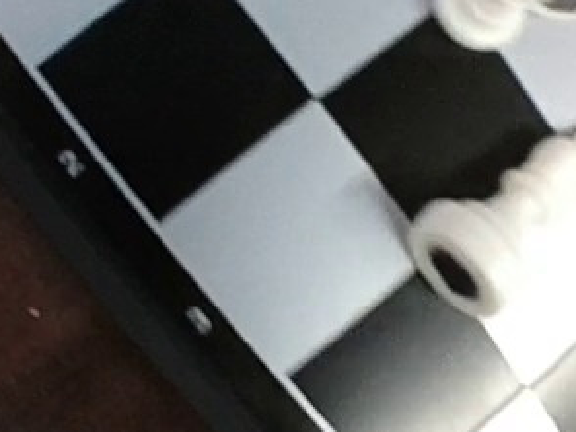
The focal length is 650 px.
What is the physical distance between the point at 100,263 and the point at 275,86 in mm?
39

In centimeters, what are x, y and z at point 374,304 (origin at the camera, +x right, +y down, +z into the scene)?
(1.4, 1.4, 10.6)

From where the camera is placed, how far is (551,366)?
0.112 m

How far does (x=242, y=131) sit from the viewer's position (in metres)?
0.101

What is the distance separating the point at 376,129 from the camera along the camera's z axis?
0.343 feet

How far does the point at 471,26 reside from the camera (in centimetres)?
10.1

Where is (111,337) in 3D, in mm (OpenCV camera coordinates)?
(-32, 22, 115)

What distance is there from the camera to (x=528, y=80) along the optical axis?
108mm

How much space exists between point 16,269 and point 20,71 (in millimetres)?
37

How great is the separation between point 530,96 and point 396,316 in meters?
0.045

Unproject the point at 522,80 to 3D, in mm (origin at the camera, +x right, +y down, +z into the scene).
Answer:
(41, -24, 108)

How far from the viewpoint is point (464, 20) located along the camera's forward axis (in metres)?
0.100

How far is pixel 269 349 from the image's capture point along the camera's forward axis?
0.104m

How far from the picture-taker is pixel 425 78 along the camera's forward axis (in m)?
0.105

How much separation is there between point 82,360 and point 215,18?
0.065 m

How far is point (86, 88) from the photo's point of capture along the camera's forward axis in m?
0.097

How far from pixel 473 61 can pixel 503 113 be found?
0.034 feet

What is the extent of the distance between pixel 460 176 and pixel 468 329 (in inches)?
1.04
